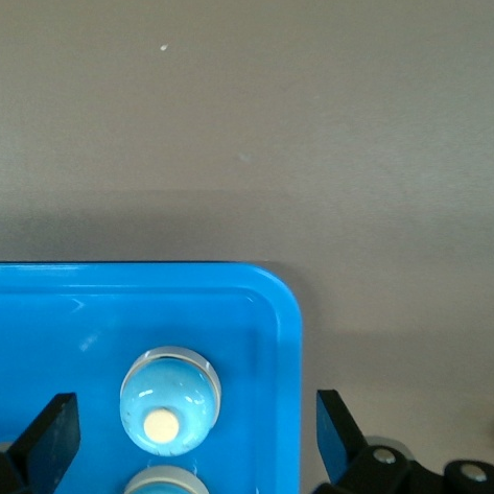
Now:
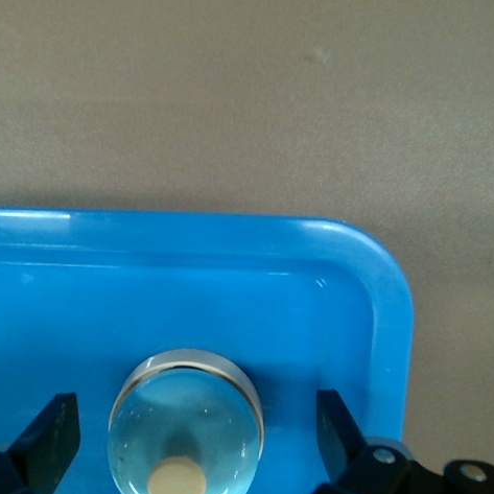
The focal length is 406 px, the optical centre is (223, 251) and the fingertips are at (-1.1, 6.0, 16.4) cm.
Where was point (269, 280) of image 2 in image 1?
[216, 300]
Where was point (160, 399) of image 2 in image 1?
[151, 378]
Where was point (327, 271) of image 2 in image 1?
[249, 293]
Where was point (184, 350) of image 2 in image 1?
[167, 347]
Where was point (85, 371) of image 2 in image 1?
[104, 361]
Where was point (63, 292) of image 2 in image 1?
[84, 312]
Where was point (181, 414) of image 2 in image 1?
[164, 386]
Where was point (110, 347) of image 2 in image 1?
[120, 345]
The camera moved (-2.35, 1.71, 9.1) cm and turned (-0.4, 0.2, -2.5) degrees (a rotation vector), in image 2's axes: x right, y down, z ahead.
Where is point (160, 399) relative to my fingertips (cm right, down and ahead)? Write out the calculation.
In image 1: (151, 378)
Lens distortion: small
Corrected for the turn = (151, 378) rotated by (0.4, -0.2, 2.5) degrees = (144, 372)
Disparity in y = 372 - 399 = -27 px
Pixels from centre = 372 - 251 = 121 px
Depth = (focal length * move down - pixels from centre * move ahead) / disparity = (406 * 1.71 - 121 * 9.1) / (-27) = (694.26 - 1101.1) / (-27) = -406.84 / (-27) = 15.1 cm
Right of the camera = (x - centre x) * depth / focal length = (160 - 223) * 15.1 / 406 = -2.3 cm
Down from the camera = (y - centre y) * depth / focal length = (399 - 251) * 15.1 / 406 = 5.5 cm
Offset = (right, down, depth) - fingertips = (-2.3, 5.5, 15.1) - (-1.1, 6.0, 16.4) = (-1.2, -0.5, -1.3) cm
Between the fingers? yes
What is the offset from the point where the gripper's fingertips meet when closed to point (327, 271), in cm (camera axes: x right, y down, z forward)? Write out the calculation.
In image 1: (249, 293)
Lens distortion: small
Corrected for the turn = (249, 293) rotated by (0.4, -0.2, 2.5) degrees = (246, 291)
Disparity in x = 246 - 327 = -81 px
Pixels from centre = 246 - 223 = 23 px
Depth = (focal length * move right - pixels from centre * move ahead) / disparity = (406 * (-2.35) - 23 * 9.1) / (-81) = (-954.1 - 209.3) / (-81) = -1163.4 / (-81) = 14.4 cm
Right of the camera = (x - centre x) * depth / focal length = (327 - 223) * 14.4 / 406 = 3.7 cm
Down from the camera = (y - centre y) * depth / focal length = (271 - 251) * 14.4 / 406 = 0.7 cm
Offset = (right, down, depth) - fingertips = (3.7, 0.7, 14.4) - (-1.1, 6.0, 16.4) = (4.8, -5.3, -2.0) cm
Between the fingers? no
